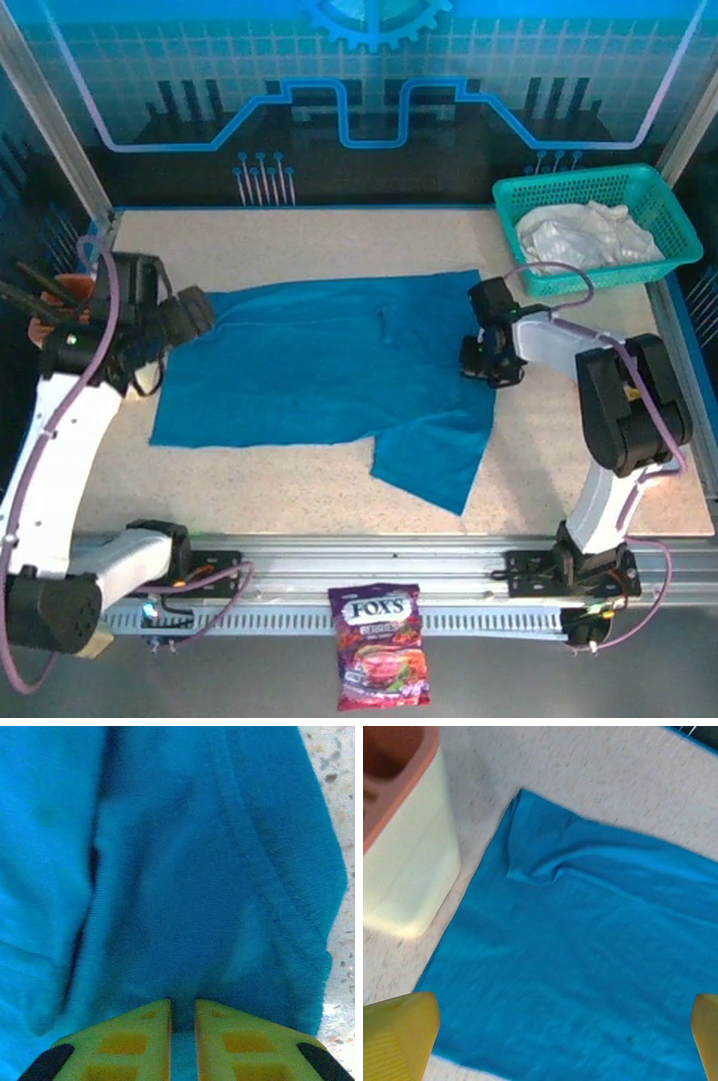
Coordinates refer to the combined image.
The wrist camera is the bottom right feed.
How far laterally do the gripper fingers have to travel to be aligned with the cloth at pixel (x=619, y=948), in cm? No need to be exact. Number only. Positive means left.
-7
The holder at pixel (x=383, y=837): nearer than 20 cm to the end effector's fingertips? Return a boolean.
True
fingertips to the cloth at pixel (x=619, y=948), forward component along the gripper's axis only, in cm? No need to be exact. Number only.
23
